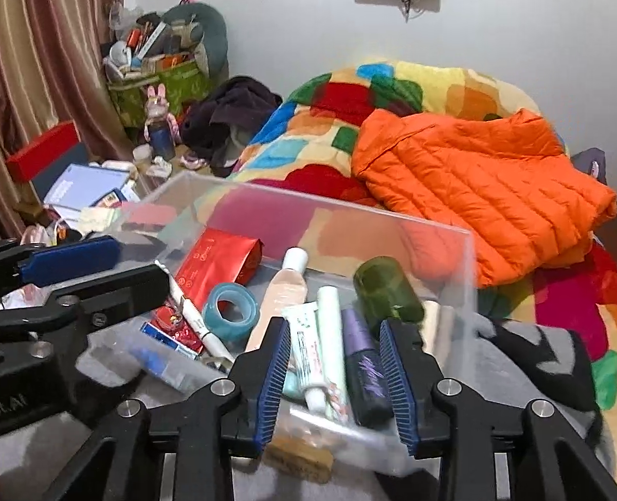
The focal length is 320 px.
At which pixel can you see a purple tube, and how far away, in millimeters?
[364,371], 179 millimeters

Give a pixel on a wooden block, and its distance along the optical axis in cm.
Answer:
(300, 459), 14.0 cm

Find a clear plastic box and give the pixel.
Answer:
(467, 268)

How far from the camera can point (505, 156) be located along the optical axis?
0.480 m

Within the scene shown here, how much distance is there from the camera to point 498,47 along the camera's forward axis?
3.634ft

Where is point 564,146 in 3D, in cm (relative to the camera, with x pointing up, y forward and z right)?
(31.2, 67.3, 74.9)

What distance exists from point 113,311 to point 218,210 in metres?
0.200

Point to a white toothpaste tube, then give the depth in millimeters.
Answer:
(310, 361), 189 millimeters

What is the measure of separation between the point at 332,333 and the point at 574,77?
5.912 ft

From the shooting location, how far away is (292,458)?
0.467 feet

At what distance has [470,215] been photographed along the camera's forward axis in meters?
0.406

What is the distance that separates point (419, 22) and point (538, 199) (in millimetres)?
1333

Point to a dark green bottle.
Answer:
[387,294]

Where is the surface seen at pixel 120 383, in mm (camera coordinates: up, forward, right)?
(-98, 193, -143)

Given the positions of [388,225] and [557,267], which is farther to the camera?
[557,267]

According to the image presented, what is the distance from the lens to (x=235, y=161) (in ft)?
3.097

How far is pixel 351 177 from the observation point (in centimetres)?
55.8

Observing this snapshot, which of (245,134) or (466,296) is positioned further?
(245,134)

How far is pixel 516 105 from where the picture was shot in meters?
0.638

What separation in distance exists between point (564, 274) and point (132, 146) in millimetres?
2135

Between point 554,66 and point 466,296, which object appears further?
point 554,66

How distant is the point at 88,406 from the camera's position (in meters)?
0.173
